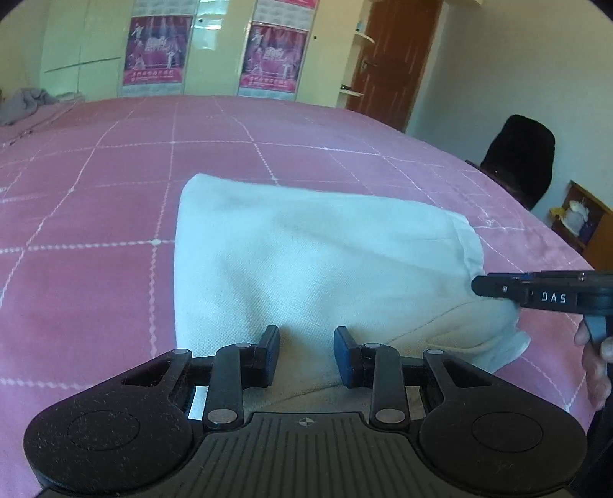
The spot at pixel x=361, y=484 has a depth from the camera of 4 cm.
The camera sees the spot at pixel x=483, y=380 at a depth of 7 cm.
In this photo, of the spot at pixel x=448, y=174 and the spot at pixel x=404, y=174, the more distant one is the spot at pixel x=448, y=174.
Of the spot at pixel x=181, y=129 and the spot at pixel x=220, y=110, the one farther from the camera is the spot at pixel x=220, y=110.
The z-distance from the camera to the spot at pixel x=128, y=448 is 4 cm.
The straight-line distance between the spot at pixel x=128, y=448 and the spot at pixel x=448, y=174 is 90 cm.
